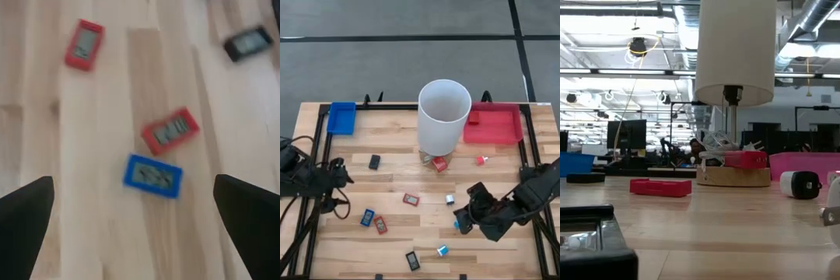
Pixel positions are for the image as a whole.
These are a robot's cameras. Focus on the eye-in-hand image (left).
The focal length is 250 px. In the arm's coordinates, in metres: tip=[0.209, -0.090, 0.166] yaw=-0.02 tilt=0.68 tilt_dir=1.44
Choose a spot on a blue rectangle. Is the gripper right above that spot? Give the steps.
Blue rectangle: at (153, 175)
Where the gripper would land: (109, 212)
Gap right in the image ≈ 0.049 m
Gap up in the image ≈ 0.040 m
Image right, in the arm's axes = (cos(yaw), sin(yaw)) = (cos(-0.02), sin(-0.02)) = (1.000, -0.020)
Image up, in the arm's axes = (-sin(yaw), cos(yaw)) = (0.020, 1.000)
Move = gap right × image right + gap up × image up = 0.049 × (1.000, -0.020) + 0.040 × (0.020, 1.000) = (0.050, 0.039) m
Goal = tip + move = (0.209, -0.090) + (0.050, 0.039) = (0.259, -0.051) m
Distance to move = √(0.050² + 0.039²) = 0.063 m
Lined up (within 0.02 m)? 0.063 ≥ 0.02, so no
